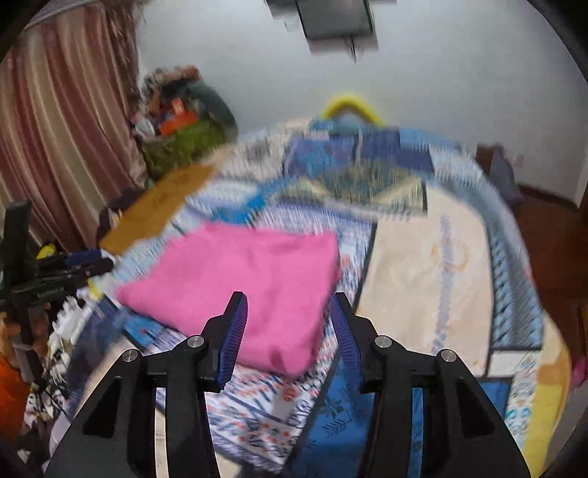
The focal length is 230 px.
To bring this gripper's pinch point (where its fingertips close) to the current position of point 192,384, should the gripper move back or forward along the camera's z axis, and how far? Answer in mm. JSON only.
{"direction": "back", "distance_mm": 74}

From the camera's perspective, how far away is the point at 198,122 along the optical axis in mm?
1393

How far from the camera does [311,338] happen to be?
175 mm

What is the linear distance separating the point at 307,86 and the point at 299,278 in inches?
56.30

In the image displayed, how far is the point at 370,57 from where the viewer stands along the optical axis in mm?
913

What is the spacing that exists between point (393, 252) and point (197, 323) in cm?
23.4

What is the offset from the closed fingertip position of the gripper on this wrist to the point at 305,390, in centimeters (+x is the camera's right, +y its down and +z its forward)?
(1.4, 8.8, 3.5)

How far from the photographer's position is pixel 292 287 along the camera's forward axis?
221mm

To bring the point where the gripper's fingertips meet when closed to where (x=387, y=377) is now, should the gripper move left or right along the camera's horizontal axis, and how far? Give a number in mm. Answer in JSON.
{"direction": "right", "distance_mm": 30}

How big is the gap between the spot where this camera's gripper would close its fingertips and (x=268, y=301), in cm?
8.6

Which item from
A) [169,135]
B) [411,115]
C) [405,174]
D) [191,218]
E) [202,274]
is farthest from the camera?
[169,135]

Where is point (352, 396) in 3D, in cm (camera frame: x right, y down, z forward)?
(5.6, 13.2, 15.9)

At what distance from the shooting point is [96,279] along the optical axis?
0.408 meters

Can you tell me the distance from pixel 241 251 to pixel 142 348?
165 millimetres

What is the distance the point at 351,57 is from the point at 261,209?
1.274m

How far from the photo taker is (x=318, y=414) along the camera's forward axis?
14.6cm

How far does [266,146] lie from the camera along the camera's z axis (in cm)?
67.6

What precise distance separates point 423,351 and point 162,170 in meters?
1.906

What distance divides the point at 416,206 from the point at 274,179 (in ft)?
1.342

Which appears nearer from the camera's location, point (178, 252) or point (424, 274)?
point (424, 274)

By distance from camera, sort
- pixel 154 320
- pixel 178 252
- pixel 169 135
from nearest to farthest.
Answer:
pixel 154 320 → pixel 178 252 → pixel 169 135

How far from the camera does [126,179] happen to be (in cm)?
138.8

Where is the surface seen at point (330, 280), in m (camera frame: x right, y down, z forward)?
(0.044, 0.037, 0.225)

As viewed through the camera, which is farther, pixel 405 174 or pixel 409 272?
pixel 405 174

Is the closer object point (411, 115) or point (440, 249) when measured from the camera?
point (440, 249)

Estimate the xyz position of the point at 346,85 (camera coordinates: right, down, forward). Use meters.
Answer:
(0.360, -0.976, 1.108)

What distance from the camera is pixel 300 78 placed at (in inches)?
46.11
